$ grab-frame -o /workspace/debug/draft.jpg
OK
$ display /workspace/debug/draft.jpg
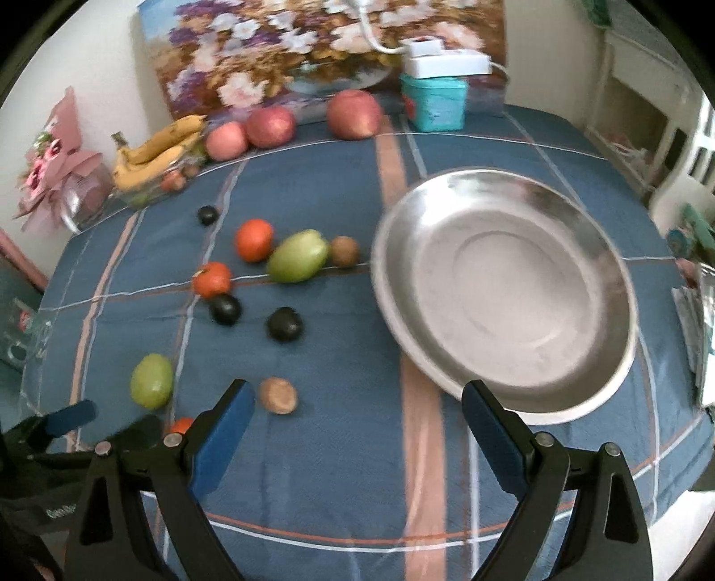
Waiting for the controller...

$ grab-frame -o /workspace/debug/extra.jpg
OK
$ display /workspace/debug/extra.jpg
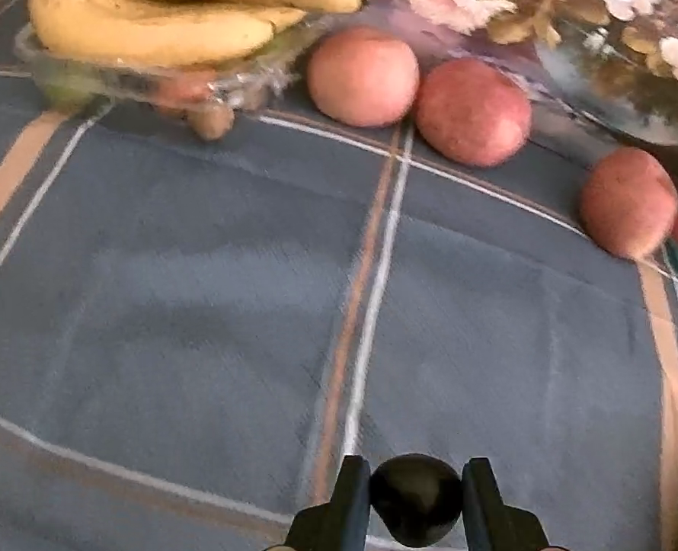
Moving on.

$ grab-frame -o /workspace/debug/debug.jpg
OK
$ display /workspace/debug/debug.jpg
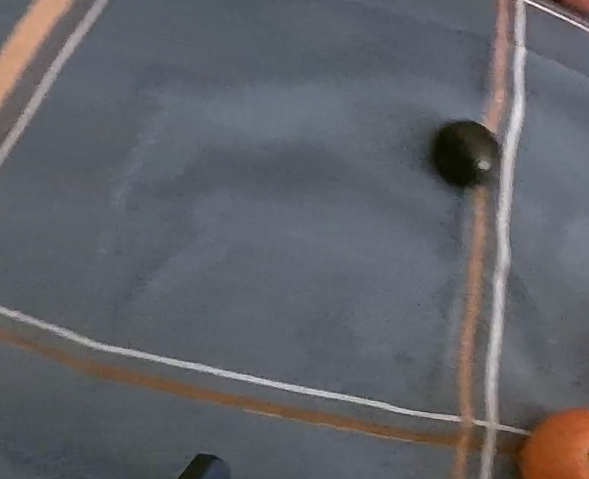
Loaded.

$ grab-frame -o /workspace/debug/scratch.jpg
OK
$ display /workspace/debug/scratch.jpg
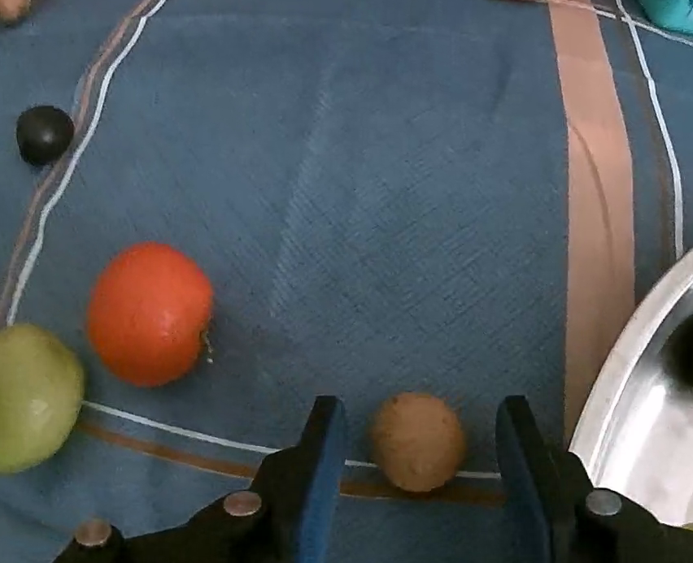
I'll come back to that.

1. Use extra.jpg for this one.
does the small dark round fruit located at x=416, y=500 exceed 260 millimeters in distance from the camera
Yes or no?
no
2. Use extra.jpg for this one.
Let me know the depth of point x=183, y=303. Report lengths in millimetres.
210 millimeters
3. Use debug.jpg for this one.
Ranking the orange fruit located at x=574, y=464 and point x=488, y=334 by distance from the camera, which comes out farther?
point x=488, y=334
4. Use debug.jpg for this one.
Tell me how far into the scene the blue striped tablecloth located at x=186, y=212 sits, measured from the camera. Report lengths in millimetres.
155 millimeters
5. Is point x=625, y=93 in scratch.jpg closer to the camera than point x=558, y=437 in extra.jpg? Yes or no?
yes
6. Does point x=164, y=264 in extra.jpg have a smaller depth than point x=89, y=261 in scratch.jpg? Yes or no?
no
